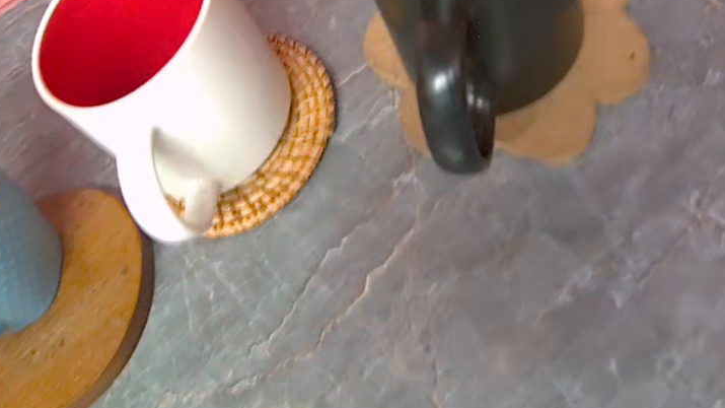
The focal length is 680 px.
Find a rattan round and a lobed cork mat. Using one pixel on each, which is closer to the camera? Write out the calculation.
Rattan round: pixel (297, 137), depth ≈ 32.4 cm
Lobed cork mat: pixel (604, 56), depth ≈ 28.5 cm
Comparison: 28.5 < 32.4
Closer to the camera: lobed cork mat
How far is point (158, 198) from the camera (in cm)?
25.9
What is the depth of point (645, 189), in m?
0.262
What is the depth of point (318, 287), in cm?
29.2
